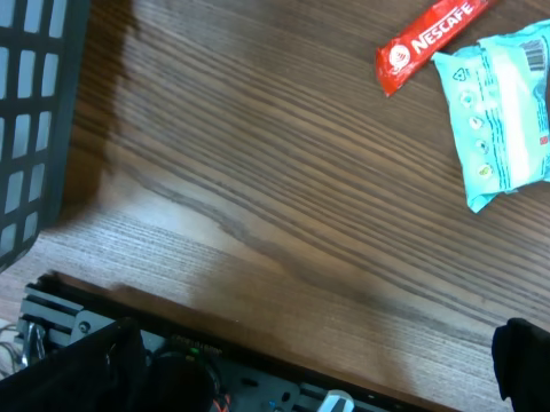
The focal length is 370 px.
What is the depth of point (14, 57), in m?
0.20
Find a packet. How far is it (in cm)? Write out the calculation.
Location: (495, 72)
Edges: (495, 37), (530, 182)
Span in pixels = √((530 − 495)² + (182 − 37)²) = 149 px
Physical span ≈ 10.3 cm
Depth = focal length × physical span / span in pixels = 370 × 10.3 / 149 = 25.6 cm
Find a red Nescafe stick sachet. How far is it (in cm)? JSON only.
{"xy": [403, 56], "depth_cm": 26.9}
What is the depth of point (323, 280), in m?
0.33
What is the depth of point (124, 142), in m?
0.30
